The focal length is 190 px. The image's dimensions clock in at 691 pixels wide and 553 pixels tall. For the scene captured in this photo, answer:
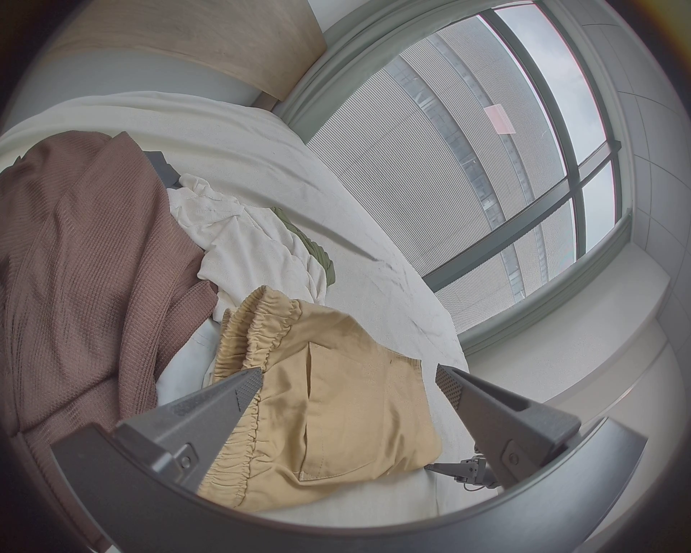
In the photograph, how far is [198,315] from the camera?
11.9cm

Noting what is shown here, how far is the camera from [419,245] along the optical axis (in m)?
1.354

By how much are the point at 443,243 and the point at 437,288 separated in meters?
0.358

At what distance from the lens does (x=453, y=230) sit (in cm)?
125.3

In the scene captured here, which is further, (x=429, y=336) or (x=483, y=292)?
(x=483, y=292)

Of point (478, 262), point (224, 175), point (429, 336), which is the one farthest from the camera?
point (478, 262)

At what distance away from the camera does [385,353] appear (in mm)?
349

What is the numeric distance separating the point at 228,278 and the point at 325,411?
0.475 feet

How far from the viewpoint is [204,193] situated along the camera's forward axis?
19.0cm

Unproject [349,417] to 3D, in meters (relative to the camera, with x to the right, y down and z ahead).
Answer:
(0.003, 0.138, 0.156)

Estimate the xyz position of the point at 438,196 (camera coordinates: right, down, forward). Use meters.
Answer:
(0.633, -0.549, 1.130)

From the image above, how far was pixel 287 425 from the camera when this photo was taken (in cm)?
10.4

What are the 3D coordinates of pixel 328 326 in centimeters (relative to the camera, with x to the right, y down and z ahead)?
(-1.6, 4.5, 16.6)

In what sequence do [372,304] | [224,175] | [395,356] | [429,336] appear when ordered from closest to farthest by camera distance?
1. [224,175]
2. [395,356]
3. [372,304]
4. [429,336]

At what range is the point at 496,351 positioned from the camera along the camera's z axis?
153.2 cm

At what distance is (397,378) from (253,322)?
1.067 feet

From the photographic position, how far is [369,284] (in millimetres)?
499

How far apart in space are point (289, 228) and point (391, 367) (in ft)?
1.078

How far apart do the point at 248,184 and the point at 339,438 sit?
0.403 m

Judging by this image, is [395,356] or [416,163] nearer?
[395,356]

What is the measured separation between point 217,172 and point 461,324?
211.1 cm

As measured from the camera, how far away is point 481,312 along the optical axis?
163.4cm

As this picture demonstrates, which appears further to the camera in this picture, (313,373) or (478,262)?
(478,262)
